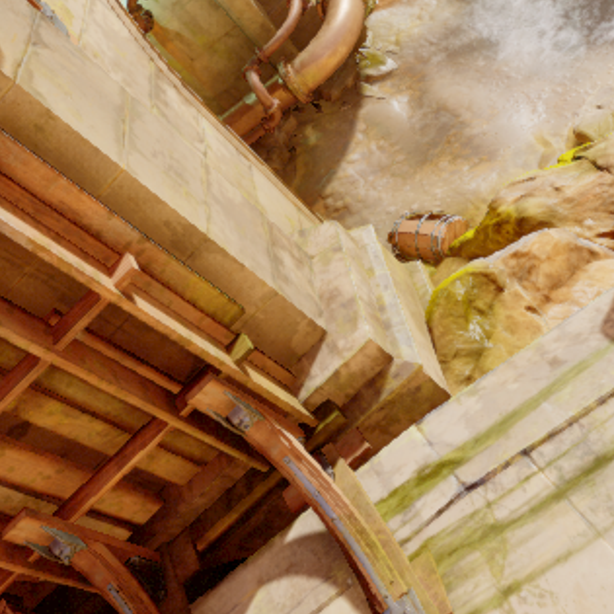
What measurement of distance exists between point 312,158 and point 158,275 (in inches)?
240

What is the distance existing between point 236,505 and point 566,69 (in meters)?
6.54

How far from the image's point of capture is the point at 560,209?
204 inches

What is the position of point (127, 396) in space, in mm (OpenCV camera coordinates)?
(-928, 445, 3132)

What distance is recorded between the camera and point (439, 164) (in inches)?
302

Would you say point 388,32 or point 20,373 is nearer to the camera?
point 20,373

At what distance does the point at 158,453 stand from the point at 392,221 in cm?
466

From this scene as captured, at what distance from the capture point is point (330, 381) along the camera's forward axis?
3.91m

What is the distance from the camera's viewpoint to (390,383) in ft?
13.1

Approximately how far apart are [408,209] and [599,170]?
8.33 feet

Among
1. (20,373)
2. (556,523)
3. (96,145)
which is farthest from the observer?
(556,523)

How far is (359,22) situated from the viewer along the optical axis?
836 centimetres

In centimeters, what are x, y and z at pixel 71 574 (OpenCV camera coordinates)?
(-147, 162, 384)

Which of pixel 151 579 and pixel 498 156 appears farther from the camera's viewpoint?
pixel 498 156

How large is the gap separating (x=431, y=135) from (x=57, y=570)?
6481 millimetres

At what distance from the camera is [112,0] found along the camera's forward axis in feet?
13.2

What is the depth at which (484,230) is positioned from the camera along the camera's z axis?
19.2 ft

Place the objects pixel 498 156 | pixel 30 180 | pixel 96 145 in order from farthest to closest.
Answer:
pixel 498 156, pixel 96 145, pixel 30 180

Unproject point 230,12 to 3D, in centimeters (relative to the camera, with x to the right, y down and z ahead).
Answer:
(-104, -396, 792)

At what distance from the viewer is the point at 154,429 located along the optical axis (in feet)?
11.5

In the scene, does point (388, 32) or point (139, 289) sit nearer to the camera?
point (139, 289)

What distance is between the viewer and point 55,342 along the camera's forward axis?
283cm

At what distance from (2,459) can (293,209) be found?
9.93ft
